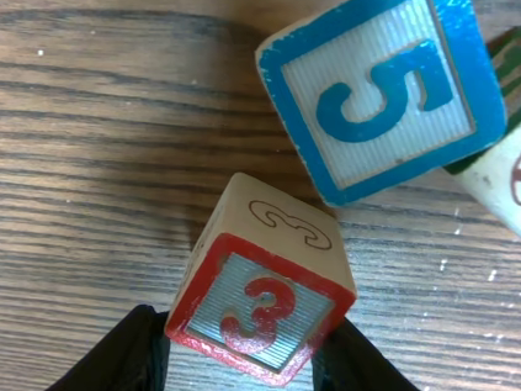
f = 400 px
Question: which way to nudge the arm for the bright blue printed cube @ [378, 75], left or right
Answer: Right

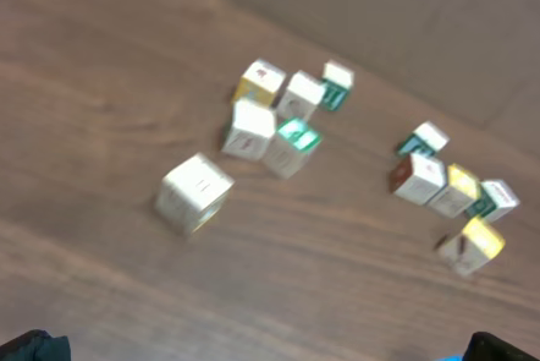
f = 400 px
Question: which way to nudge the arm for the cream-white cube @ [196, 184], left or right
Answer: Left

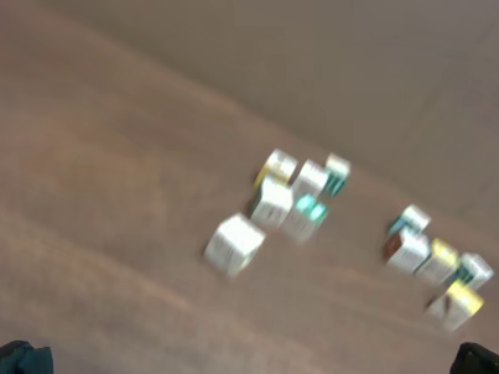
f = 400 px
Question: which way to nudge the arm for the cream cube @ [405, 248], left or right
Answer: Right

